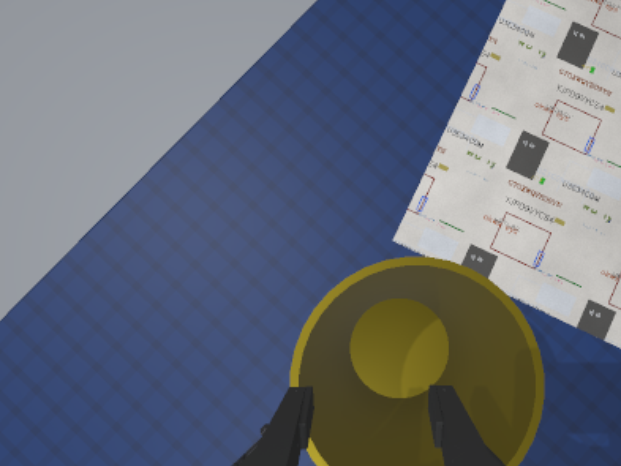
What distance separates the cup at pixel [397, 370] from the camera?
A) 15.8 inches B) 9.3 inches C) 5.5 inches D) 3.2 inches
B
Which lies at a shorter distance from the camera: the surface at [198, 16] or the surface at [207, 248]?
A) the surface at [198, 16] B) the surface at [207, 248]
B
Please report the distance between the lens and the surface at [220, 277].
A) 78.3 inches B) 39.8 inches C) 20.2 inches D) 10.3 inches
D
Tell me whether the surface at [220, 425] is closer to the camera than the surface at [67, 114].
A) Yes B) No
A
Which one is less deep in the scene, the surface at [139, 108] or the surface at [484, 403]?
A) the surface at [484, 403] B) the surface at [139, 108]
A
